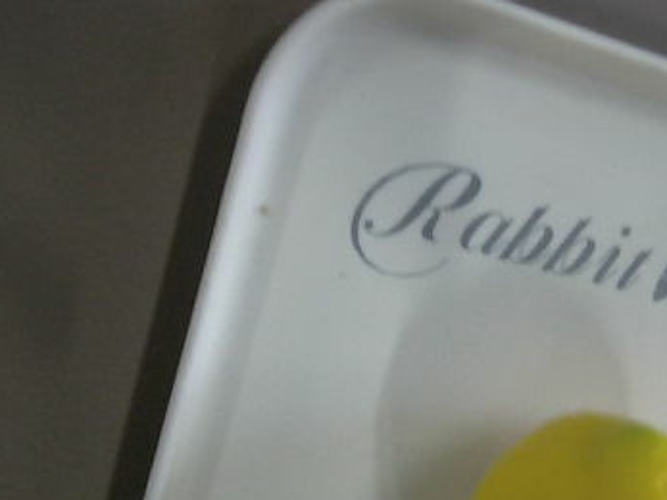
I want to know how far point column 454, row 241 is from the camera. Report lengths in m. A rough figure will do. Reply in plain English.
Looking through the camera, point column 454, row 241 is about 0.21 metres away.
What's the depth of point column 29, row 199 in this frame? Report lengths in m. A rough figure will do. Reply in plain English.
Measured from the camera, point column 29, row 199 is 0.19 metres away.
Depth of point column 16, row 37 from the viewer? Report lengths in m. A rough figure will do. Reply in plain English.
In this image, the depth of point column 16, row 37 is roughly 0.18 metres.
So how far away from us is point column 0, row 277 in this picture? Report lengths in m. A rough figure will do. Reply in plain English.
The estimated depth of point column 0, row 277 from the camera is 0.19 metres.
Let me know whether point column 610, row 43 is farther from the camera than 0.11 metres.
Yes.
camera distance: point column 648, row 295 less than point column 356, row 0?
No.
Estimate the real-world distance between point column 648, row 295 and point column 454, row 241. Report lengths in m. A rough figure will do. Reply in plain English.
Point column 454, row 241 lies at a distance from point column 648, row 295 of about 0.05 metres.
